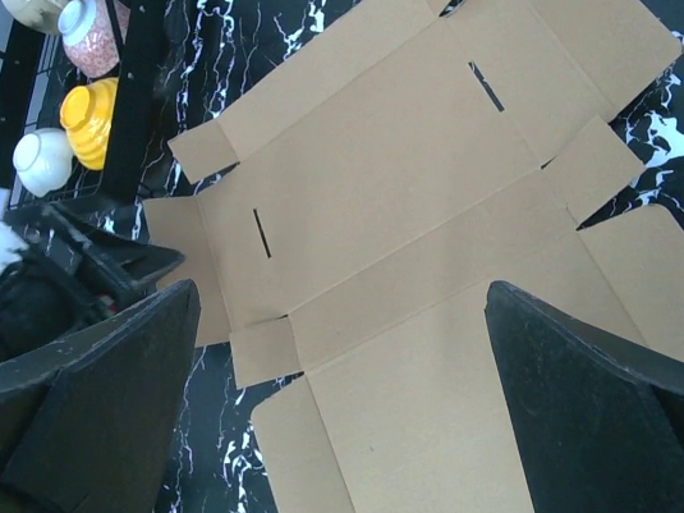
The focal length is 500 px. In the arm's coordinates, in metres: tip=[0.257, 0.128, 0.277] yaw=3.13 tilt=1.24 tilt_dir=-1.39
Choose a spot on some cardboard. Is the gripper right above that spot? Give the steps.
Cardboard: at (425, 156)
Spot straight below the gripper: (523, 350)
Error right in the image ~ -0.064 m
Error up in the image ~ 0.168 m
Image right, in the arm's axes = (cos(yaw), sin(yaw)) = (cos(3.13), sin(3.13)) = (-1.000, 0.012)
Image up, in the arm's axes = (-sin(yaw), cos(yaw)) = (-0.012, -1.000)
Move = error right * image right + error up * image up = -0.064 * (-1.000, 0.012) + 0.168 * (-0.012, -1.000) = (0.062, -0.169) m
Target = tip + move = (0.257, 0.128) + (0.062, -0.169) = (0.319, -0.041) m
Distance to move = sqrt(0.062**2 + (-0.169)**2) = 0.180 m
Lined up (within 0.02 m)? 0.180 >= 0.02, so no
